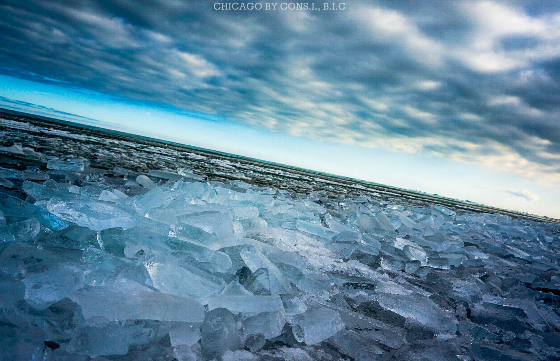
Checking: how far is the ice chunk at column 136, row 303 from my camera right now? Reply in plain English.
It's 88.6 cm away.
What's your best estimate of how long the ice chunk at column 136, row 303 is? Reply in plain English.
Estimated 37.0 cm.
